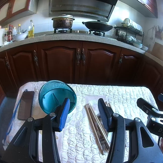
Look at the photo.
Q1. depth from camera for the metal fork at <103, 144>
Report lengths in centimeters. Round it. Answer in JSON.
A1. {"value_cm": 20}

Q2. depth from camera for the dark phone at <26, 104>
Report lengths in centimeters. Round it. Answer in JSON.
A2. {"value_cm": 28}

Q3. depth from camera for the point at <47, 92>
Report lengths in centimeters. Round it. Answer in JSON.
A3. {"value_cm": 24}

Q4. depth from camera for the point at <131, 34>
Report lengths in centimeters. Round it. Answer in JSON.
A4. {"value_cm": 97}

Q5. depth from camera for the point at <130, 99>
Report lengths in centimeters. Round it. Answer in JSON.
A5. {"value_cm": 36}

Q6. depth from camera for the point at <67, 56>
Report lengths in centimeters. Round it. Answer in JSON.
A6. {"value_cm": 63}

